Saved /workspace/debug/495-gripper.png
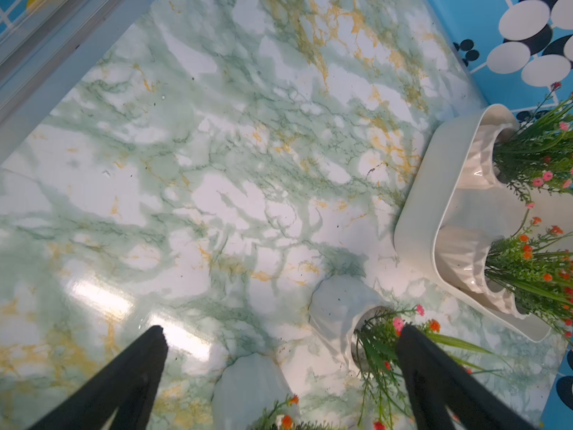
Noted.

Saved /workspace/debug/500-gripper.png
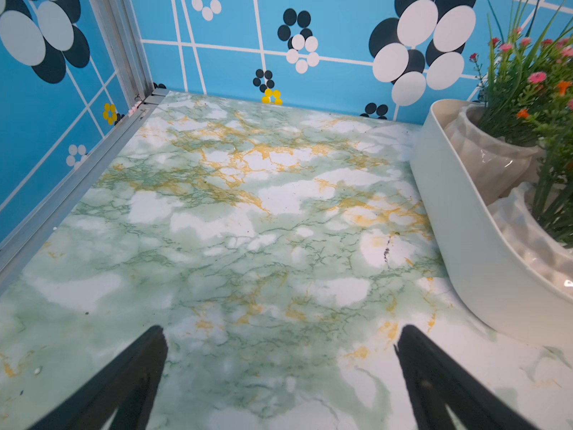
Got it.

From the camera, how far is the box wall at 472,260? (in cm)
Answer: around 20.3 centimeters
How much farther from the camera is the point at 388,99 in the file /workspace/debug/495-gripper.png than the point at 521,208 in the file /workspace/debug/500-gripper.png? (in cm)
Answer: 17.3 centimeters
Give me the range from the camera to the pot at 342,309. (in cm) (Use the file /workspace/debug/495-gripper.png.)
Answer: around 28.7 centimeters
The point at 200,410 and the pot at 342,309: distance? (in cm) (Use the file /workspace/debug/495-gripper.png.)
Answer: around 20.5 centimeters
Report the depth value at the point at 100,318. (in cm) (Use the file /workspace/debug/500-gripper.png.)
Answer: around 18.0 centimeters
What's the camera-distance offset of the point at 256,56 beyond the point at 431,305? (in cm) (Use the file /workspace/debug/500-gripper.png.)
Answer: around 16.4 centimeters
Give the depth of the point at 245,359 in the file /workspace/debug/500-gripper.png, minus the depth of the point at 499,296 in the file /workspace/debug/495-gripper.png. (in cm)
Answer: -18.3 centimeters
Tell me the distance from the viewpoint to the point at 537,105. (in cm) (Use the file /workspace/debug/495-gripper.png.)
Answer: around 43.8 centimeters
